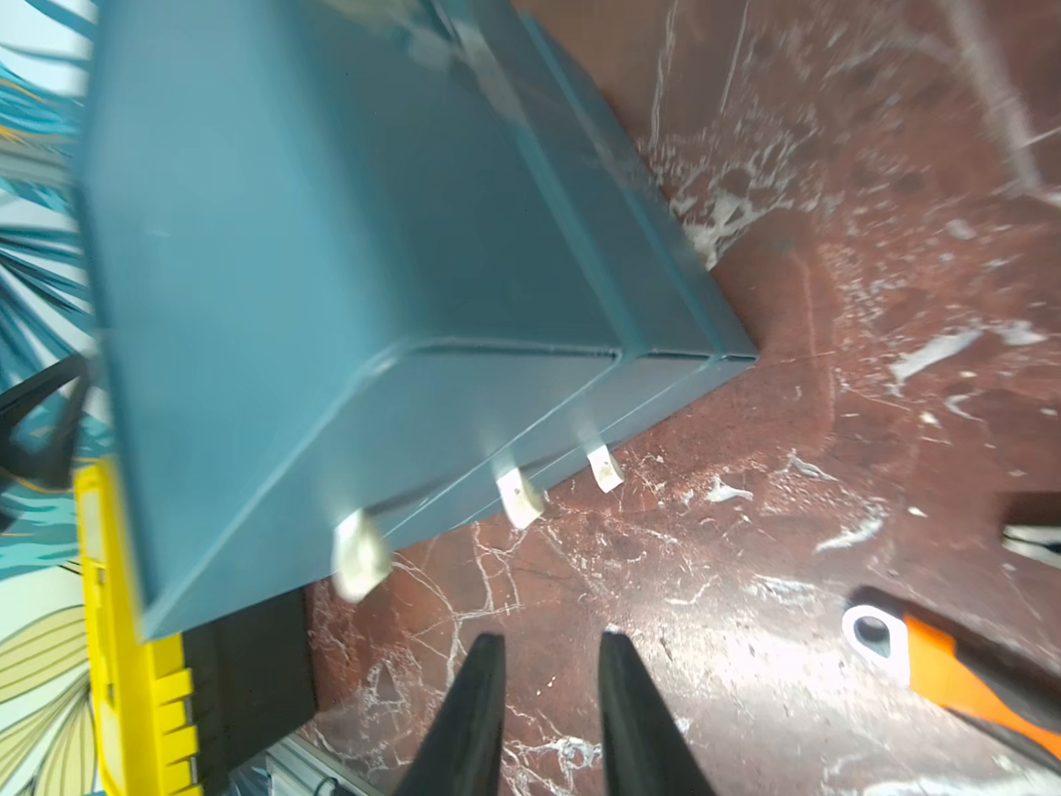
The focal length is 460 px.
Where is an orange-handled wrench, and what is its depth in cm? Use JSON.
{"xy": [967, 682], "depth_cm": 18.9}
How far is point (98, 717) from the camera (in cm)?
50.7
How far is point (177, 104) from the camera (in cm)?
12.9
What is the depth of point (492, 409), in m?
0.118
